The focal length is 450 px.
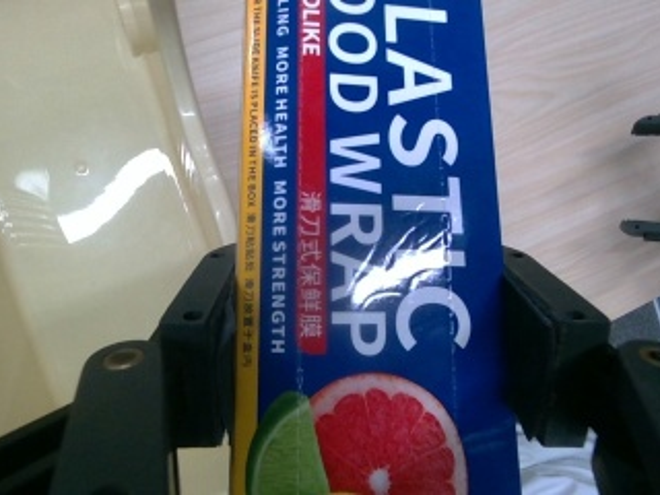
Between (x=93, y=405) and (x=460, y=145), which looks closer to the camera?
(x=93, y=405)

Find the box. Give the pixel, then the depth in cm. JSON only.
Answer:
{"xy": [376, 256], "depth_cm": 8.6}

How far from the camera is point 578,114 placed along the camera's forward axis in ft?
1.481

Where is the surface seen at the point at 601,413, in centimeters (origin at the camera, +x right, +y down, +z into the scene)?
(4.1, 2.5, 6.9)

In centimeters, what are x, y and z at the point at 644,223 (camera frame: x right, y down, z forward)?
(26.7, -2.0, 38.6)

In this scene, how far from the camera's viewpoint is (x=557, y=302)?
7.6cm

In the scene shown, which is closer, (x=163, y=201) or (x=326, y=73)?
(x=326, y=73)

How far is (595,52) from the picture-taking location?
0.456m

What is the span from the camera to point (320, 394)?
0.257 feet

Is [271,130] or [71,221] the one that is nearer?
[271,130]

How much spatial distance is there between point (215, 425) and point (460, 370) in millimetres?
44

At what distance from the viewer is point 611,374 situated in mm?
67

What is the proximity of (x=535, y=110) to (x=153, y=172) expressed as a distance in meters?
0.356

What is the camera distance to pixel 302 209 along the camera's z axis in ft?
0.285

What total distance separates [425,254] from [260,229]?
0.032 metres

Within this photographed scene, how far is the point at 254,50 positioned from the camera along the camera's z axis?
0.309 ft

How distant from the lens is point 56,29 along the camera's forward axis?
1.037 feet

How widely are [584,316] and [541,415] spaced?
0.018 meters
